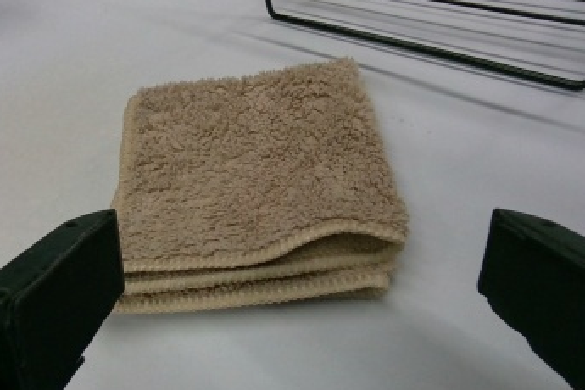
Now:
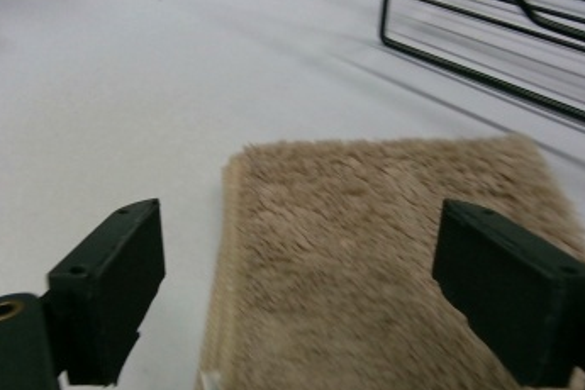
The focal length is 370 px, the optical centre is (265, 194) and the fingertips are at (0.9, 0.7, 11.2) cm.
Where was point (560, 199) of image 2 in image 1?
[356, 89]
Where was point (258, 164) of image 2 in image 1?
[148, 98]
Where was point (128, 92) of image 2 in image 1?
[73, 77]
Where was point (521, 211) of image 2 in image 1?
[331, 102]
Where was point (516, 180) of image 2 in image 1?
[330, 83]
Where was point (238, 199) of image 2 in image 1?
[131, 122]
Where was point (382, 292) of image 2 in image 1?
[224, 165]
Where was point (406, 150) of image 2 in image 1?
[261, 78]
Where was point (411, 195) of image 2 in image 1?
[260, 107]
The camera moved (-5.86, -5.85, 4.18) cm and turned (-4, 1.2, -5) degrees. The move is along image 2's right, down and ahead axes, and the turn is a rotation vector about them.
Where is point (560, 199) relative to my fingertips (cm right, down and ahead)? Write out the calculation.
Match in image 1: (356, 89)
Lens distortion: small
Without the rotation = (356, 89) rotated by (4, -1.2, 5) degrees = (360, 69)
Parallax in x = 360 − 560 = -200 px
Pixels from centre = 360 − 265 = 95 px
Depth = (focal length × move right − pixels from centre × move ahead) / parallax = (370 × (-5.86) − 95 × 4.18) / (-200) = (-2168.2 − 397.1) / (-200) = -2565.3 / (-200) = 12.8 cm
Right of the camera = (x − centre x) × depth / focal length = (560 − 265) × 12.8 / 370 = 10.2 cm
Down from the camera = (y − centre y) × depth / focal length = (199 − 194) × 12.8 / 370 = 0.2 cm
From the fingertips = (right, down, depth) − fingertips = (10.2, 0.2, 12.8) − (0.9, 0.7, 11.2) = (9.3, -0.5, 1.6) cm
Would closing now pinch that exact spot? no
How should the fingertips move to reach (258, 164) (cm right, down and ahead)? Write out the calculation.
Match in image 1: (148, 98)
Lens distortion: small
Without the rotation = (148, 98) rotated by (4, -1.2, 5) degrees = (147, 59)
Parallax in x = 147 − 258 = -111 px
Pixels from centre = 147 − 265 = -118 px
Depth = (focal length × move right − pixels from centre × move ahead) / parallax = (370 × (-5.86) − (-118) × 4.18) / (-111) = (-2168.2 − (-493.24)) / (-111) = -1674.96 / (-111) = 15.1 cm
Right of the camera = (x − centre x) × depth / focal length = (258 − 265) × 15.1 / 370 = -0.3 cm
Down from the camera = (y − centre y) × depth / focal length = (164 − 194) × 15.1 / 370 = -1.2 cm
From the fingertips = (right, down, depth) − fingertips = (-0.3, -1.2, 15.1) − (0.9, 0.7, 11.2) = (-1.2, -1.9, 3.9) cm
Would closing now pinch that exact spot? no
